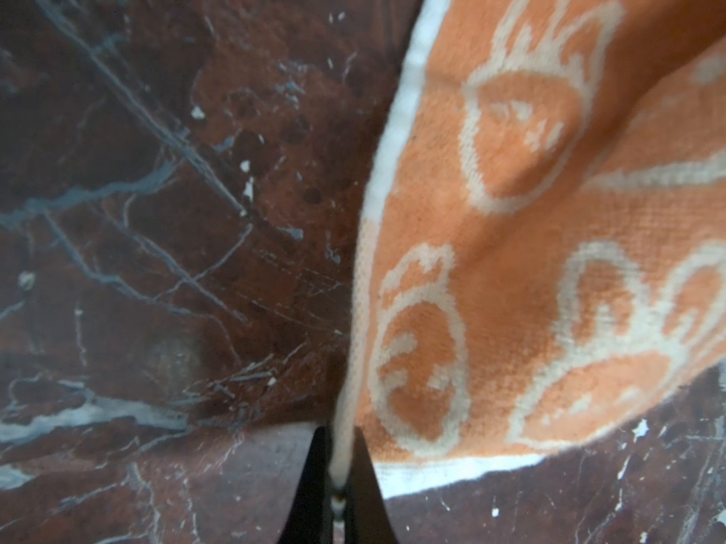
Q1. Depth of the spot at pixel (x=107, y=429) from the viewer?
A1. About 9cm

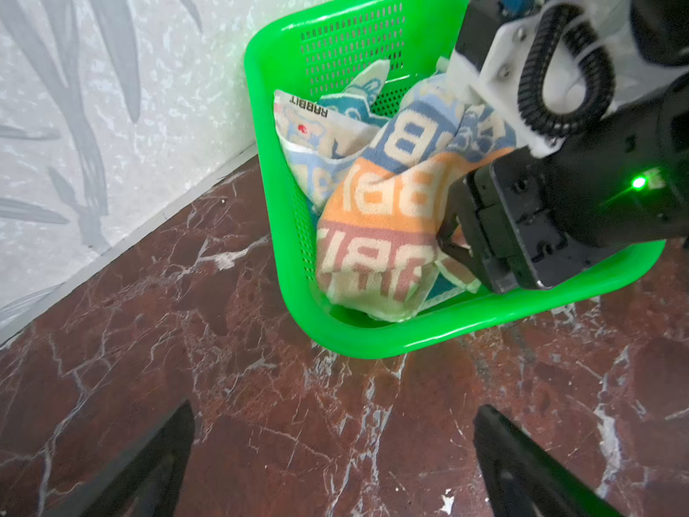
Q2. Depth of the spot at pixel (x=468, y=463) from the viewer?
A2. About 23cm

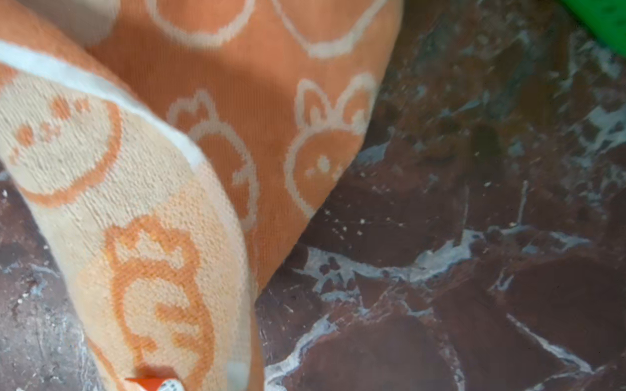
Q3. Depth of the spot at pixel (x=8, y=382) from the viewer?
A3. About 13cm

